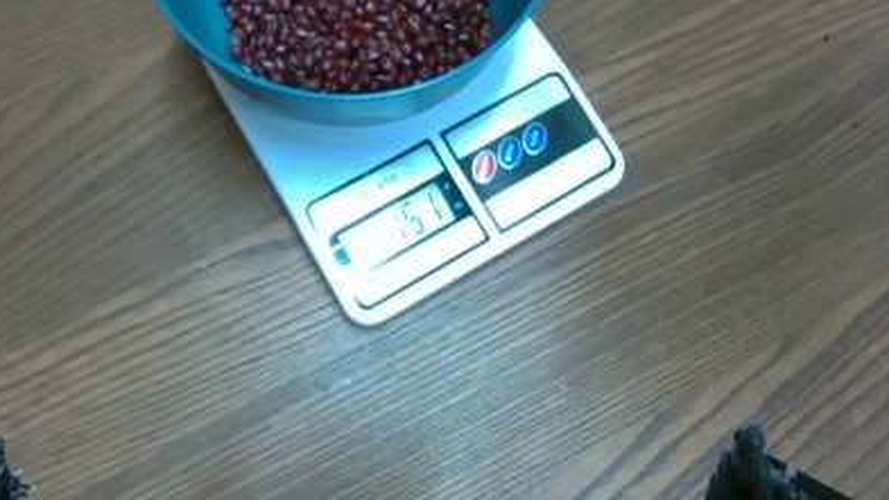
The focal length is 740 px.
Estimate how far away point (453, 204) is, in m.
0.34
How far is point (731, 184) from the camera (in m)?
0.37
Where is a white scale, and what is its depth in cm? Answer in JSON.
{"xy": [421, 193], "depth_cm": 34.4}
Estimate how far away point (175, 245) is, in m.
0.35
